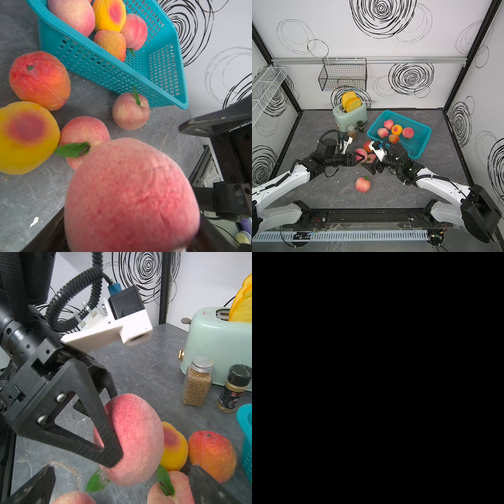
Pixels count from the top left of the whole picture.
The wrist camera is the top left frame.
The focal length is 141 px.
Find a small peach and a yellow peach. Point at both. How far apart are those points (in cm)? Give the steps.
Small peach: at (131, 111), depth ≈ 26.7 cm
Yellow peach: at (14, 137), depth ≈ 13.3 cm
Offset across the image ≈ 12.0 cm
Depth offset = 26.7 - 13.3 = 13.4 cm
Distance = √(offset across the image² + depth offset²) = √(12.0² + 13.4²) = 18.0 cm
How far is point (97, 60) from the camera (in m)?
0.219
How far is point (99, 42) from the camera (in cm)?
27.9
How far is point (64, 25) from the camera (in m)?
0.157
